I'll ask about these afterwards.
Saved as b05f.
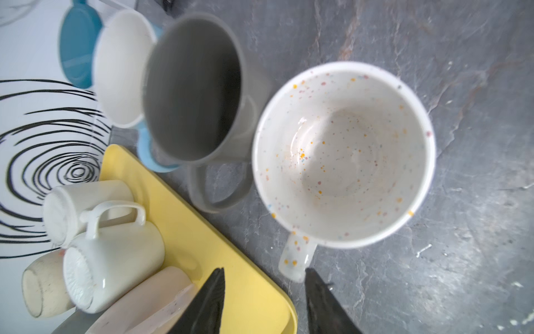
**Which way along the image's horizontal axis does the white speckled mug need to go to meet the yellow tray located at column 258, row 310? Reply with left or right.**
left

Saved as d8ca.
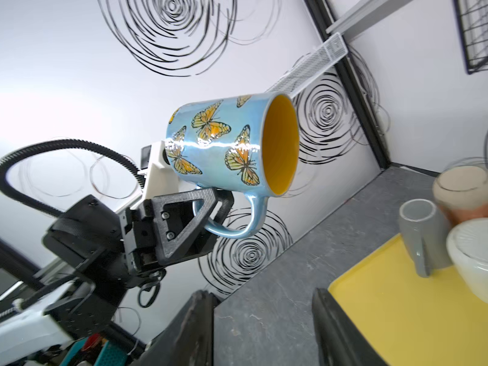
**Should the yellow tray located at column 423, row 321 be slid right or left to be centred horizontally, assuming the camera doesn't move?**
left

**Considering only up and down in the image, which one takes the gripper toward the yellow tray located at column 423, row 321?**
down

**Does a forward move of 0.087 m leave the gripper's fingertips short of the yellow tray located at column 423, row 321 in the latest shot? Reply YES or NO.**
YES.

